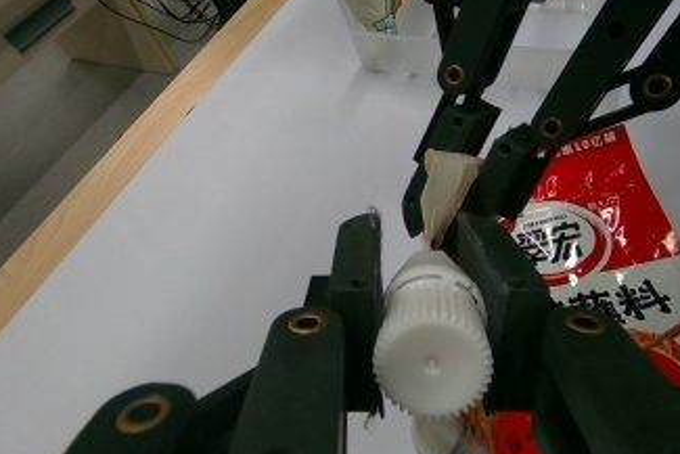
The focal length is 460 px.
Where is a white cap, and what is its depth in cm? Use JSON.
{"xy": [434, 362], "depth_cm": 7.7}
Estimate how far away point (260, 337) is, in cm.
31.7
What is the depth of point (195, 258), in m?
0.367
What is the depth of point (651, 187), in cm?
32.0
